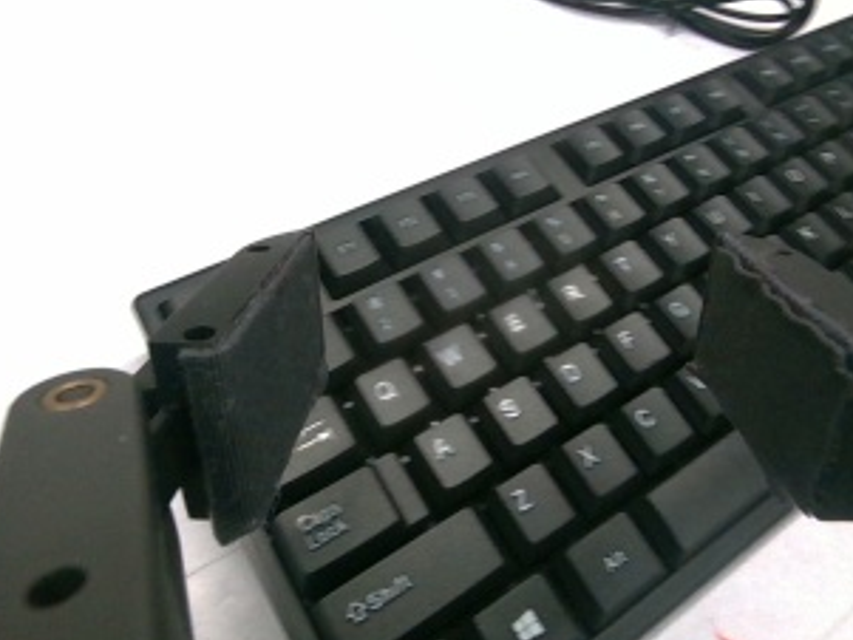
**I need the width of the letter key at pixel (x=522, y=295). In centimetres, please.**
The real-world width of the letter key at pixel (x=522, y=295) is close to 1.2 cm.

